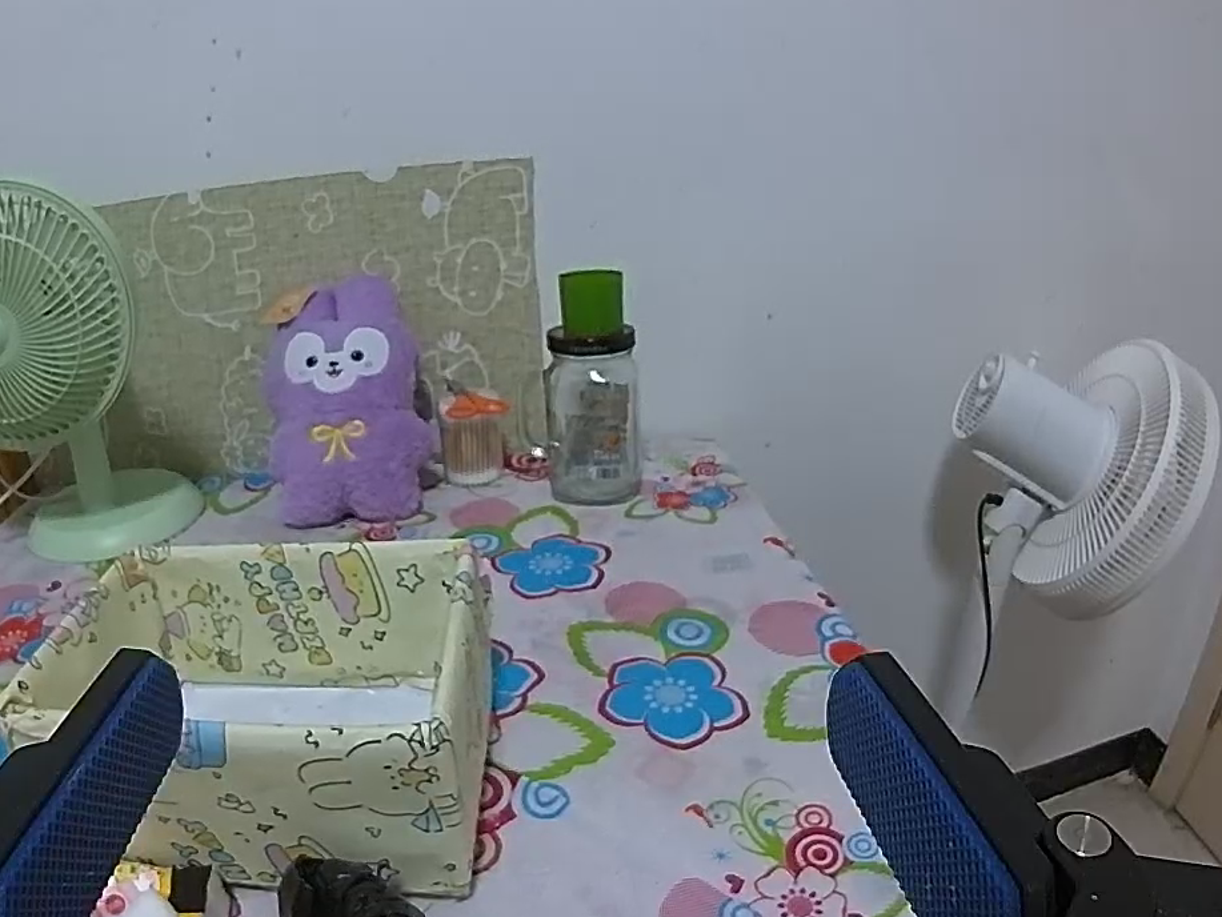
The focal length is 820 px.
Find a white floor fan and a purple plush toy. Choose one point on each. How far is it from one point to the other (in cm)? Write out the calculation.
White floor fan: pixel (1097, 477), depth ≈ 61.9 cm
Purple plush toy: pixel (344, 404), depth ≈ 66.3 cm
Offset in the image plane ≈ 68.7 cm
Depth offset = 66.3 − 61.9 = 4.4 cm
Distance = √(offset in the image plane² + depth offset²) = √(68.7² + 4.4²) = 68.8 cm
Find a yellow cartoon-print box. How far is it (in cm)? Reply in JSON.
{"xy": [311, 784], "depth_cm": 27.6}
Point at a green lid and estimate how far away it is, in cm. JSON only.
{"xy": [592, 301], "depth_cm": 63.0}
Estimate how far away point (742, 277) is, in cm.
76.0
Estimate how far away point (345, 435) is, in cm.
65.5
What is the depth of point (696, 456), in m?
0.755
